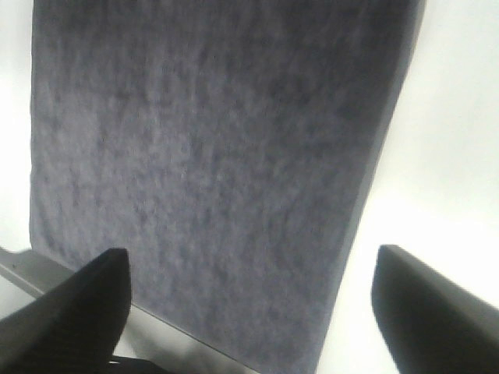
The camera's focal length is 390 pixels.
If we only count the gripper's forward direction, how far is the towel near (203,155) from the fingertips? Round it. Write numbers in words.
Eighteen centimetres.

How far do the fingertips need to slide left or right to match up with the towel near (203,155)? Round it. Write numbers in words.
Left by three centimetres.

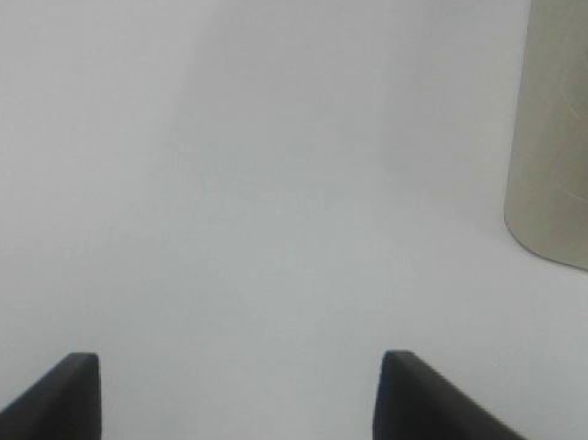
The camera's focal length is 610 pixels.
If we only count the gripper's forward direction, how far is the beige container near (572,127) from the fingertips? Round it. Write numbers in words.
Twenty-one centimetres.

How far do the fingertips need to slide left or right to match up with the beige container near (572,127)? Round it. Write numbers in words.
Right by eighteen centimetres.

